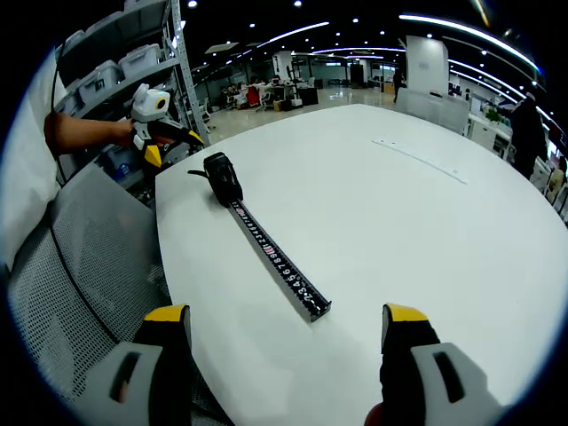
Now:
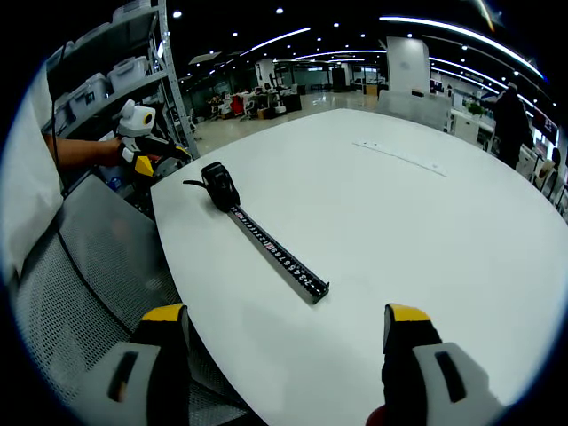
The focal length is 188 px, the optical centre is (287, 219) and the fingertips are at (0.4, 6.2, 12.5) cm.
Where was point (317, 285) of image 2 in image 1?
[318, 302]
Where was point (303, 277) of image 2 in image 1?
[303, 290]
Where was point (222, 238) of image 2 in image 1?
[221, 234]
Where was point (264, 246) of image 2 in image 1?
[262, 249]
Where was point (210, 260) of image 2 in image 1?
[205, 259]
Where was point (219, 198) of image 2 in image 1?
[220, 191]
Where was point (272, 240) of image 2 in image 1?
[272, 243]
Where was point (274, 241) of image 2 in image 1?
[275, 245]
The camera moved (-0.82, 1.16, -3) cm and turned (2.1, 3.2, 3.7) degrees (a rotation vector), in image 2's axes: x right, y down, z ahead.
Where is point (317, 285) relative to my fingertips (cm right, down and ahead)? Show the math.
Match in image 1: (318, 302)
Lens distortion: too large to triangulate
Depth by eye: about 20.0 cm
Right of the camera: about 3.4 cm
Down from the camera: about 7.5 cm
From the fingertips = (right, down, depth) - fingertips = (3.4, 7.5, 20.0) - (0.4, 6.2, 12.5) = (3.0, 1.3, 7.5) cm
Between the fingers? no
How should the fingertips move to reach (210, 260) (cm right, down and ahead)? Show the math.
Match in image 1: (205, 259)
Lens distortion: too large to triangulate
Depth by eye: about 26.5 cm
Right of the camera: about -11.7 cm
Down from the camera: about 6.3 cm
From the fingertips = (right, down, depth) - fingertips = (-11.7, 6.3, 26.5) - (0.4, 6.2, 12.5) = (-12.1, 0.1, 14.0) cm
Between the fingers? no
